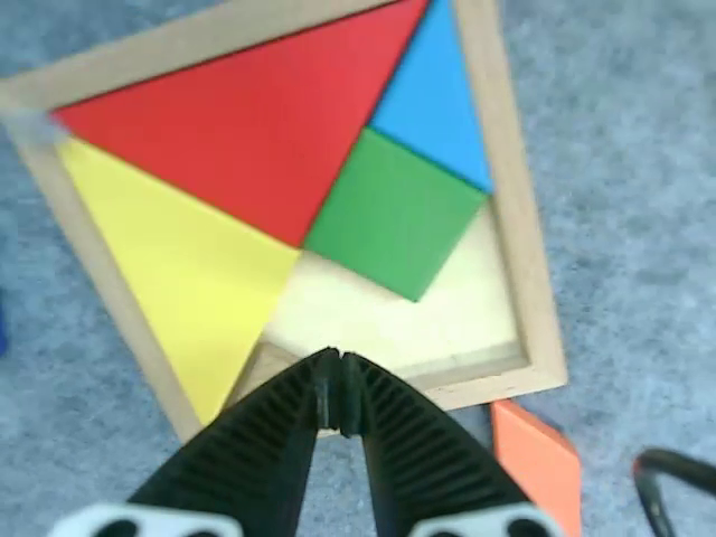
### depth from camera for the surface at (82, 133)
0.123 meters

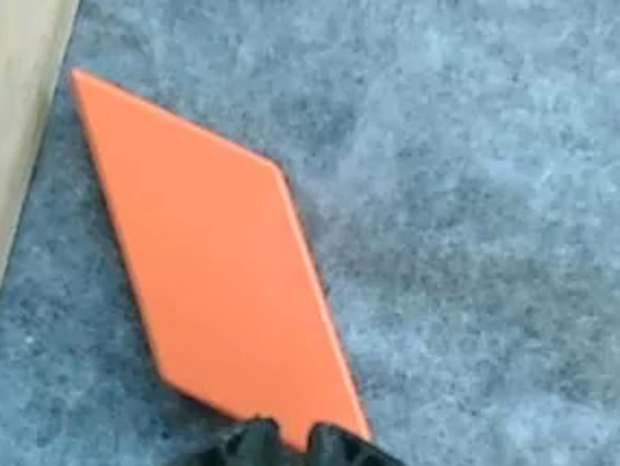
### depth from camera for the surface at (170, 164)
0.141 meters

